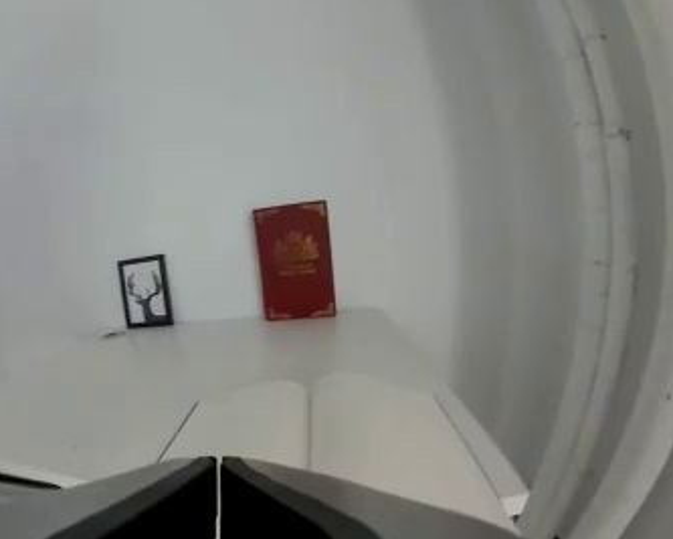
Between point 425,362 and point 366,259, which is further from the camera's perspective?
point 366,259

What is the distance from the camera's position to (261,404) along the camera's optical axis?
0.326 m

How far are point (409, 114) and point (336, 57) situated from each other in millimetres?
221

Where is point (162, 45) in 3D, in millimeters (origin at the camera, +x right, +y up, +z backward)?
(-410, 638, -661)

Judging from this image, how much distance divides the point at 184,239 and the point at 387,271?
0.518 m

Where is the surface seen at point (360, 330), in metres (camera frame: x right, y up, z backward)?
(0.051, -0.118, -0.620)

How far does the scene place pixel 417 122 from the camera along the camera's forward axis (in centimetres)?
75.6

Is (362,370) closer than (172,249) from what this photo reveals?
Yes

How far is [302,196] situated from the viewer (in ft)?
2.450

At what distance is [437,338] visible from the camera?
0.818 meters

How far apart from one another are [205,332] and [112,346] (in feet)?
0.776

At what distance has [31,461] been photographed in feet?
0.587

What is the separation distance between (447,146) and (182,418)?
0.805m

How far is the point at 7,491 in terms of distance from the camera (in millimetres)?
60

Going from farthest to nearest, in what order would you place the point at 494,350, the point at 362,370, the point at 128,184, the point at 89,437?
the point at 494,350, the point at 128,184, the point at 362,370, the point at 89,437

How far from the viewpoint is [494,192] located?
0.792m

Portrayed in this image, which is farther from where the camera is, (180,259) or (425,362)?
(180,259)

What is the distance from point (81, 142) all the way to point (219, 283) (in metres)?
0.596

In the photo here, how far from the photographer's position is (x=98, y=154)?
26.31 inches

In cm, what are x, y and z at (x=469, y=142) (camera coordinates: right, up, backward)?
(33.9, 31.1, -77.3)

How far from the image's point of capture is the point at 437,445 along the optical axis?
0.843ft

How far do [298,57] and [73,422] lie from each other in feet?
2.937

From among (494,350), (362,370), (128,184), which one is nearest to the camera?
(362,370)
